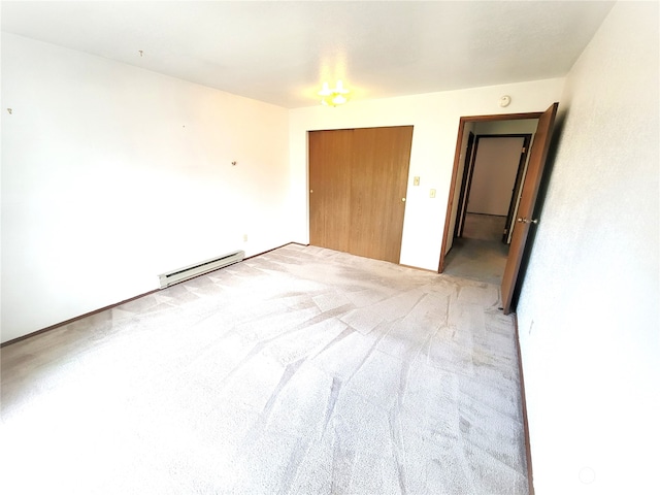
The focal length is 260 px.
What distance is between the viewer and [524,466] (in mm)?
1225

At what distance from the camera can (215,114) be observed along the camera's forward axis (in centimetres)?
306

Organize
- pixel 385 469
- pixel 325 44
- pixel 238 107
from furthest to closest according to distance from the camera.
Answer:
pixel 238 107, pixel 325 44, pixel 385 469

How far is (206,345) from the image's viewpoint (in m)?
2.02

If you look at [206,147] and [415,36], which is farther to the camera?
[206,147]

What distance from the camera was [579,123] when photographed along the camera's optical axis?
5.56 ft

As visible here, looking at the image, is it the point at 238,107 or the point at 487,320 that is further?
the point at 238,107

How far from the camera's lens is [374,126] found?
350cm

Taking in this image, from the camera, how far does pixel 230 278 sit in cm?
320

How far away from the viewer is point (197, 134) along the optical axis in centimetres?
293

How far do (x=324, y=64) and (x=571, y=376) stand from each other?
8.47ft

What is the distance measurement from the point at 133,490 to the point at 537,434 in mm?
1841

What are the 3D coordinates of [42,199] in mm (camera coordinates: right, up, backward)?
(-2227, 372, -2020)

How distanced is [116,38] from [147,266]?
1959 mm

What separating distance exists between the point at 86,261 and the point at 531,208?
395 centimetres

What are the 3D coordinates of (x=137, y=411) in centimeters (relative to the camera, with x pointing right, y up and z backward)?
(-110, -94, -149)

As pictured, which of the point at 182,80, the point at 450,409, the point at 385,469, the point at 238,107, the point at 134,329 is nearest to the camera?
the point at 385,469

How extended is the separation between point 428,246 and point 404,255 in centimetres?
36

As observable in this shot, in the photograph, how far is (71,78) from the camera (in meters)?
2.02

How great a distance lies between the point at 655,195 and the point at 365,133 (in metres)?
3.26

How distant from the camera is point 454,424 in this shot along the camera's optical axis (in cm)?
143

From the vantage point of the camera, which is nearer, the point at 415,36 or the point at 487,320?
the point at 415,36

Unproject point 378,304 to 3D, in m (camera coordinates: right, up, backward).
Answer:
(0.50, -0.58, -2.65)
